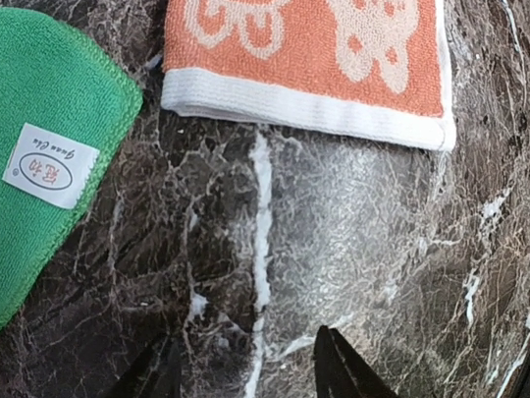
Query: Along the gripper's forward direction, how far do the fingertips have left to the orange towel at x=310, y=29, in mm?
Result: 68 mm
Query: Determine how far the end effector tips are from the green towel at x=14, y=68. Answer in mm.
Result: 133 mm
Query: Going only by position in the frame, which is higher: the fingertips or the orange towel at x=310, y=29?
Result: the orange towel at x=310, y=29
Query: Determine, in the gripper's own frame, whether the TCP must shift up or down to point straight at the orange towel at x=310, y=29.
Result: up
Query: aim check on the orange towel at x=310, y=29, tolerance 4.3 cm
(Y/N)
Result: N
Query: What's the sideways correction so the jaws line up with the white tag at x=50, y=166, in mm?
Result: left: 71 mm
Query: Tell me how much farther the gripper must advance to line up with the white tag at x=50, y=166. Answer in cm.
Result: 3.7 cm
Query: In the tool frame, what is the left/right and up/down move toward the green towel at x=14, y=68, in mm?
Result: left: 93 mm, then up: 79 mm
